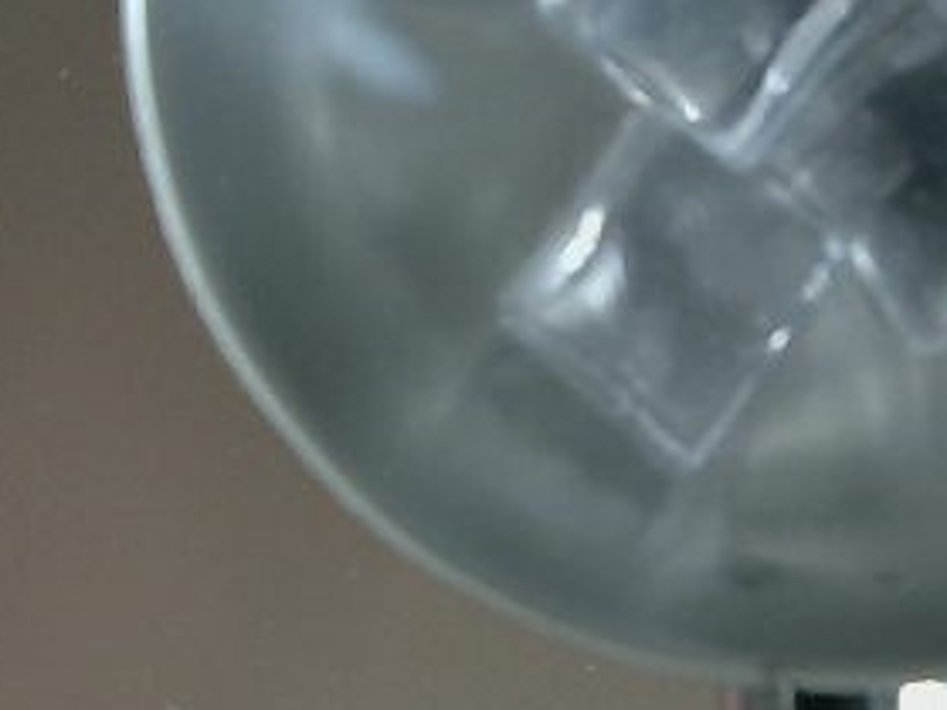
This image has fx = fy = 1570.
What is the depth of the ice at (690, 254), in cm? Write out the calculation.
Physical size: about 1.9 cm
Edge pixels: (590, 392), (751, 173)
Size in the image = sqrt((751 - 590)^2 + (392 - 173)^2) = 272 px
Distance from the camera = focal length * physical size / size in the image = 1570 * 1.9 / 272 = 11.0 cm
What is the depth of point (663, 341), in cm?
10.8
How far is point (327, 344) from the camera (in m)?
0.12
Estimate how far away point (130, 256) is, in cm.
30.3
